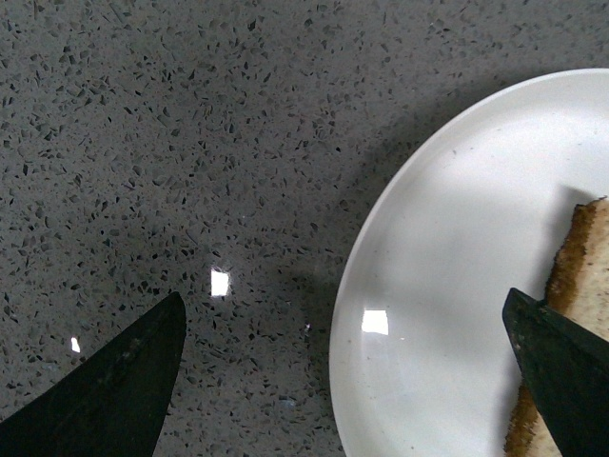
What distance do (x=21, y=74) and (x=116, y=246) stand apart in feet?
0.195

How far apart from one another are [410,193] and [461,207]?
0.84 inches

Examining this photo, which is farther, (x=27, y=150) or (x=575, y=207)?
(x=575, y=207)

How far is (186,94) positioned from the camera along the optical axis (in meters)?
0.122

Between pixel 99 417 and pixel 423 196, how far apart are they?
0.111 metres

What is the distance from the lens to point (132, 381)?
75 millimetres

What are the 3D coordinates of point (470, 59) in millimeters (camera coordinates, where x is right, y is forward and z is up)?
(60, 135, 62)

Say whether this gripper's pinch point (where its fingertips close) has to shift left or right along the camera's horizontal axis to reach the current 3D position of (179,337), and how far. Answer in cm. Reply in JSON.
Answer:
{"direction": "left", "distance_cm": 4.3}

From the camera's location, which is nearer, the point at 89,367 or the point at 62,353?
the point at 89,367

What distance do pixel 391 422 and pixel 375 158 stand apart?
0.094 metres

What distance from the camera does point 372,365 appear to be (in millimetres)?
134

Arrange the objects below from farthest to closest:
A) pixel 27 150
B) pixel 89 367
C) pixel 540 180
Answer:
1. pixel 540 180
2. pixel 27 150
3. pixel 89 367

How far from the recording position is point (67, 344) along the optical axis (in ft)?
0.396

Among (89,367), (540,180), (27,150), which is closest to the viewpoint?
(89,367)

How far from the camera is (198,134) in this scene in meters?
0.123

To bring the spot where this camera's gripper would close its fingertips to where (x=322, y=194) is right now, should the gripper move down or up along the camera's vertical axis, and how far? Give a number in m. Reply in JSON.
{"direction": "up", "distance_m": 0.032}

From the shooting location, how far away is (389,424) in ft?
0.443

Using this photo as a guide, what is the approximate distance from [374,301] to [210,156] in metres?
0.074

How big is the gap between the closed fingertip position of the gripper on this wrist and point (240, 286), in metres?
0.041

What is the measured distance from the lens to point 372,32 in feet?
0.425

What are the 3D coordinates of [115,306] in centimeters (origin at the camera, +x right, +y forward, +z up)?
(-6.1, 12.2, -2.3)

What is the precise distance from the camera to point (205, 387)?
0.127 metres

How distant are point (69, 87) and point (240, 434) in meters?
0.127

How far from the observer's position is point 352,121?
13.0 centimetres

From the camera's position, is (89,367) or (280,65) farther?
(280,65)

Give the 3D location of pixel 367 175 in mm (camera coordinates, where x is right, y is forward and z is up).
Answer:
(22, 131, 20)

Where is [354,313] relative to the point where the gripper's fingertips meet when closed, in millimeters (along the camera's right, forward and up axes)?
(7, 27, -9)
